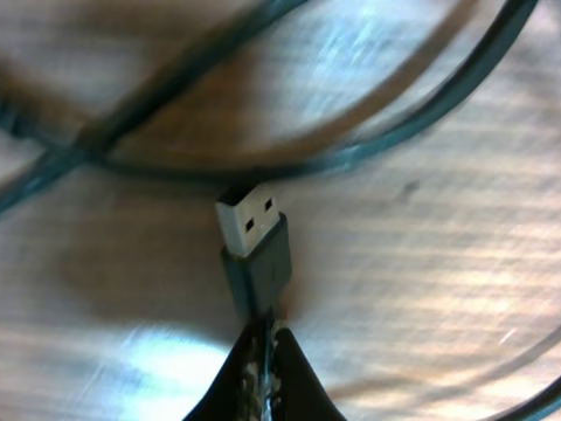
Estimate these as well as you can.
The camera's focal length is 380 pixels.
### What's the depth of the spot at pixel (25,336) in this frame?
8.7cm

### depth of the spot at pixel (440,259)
9.5cm

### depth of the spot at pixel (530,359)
11.0cm

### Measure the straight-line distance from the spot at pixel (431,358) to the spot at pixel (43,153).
10.7cm

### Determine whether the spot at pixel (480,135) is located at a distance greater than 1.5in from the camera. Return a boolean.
True

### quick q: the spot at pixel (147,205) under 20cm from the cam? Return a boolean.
True

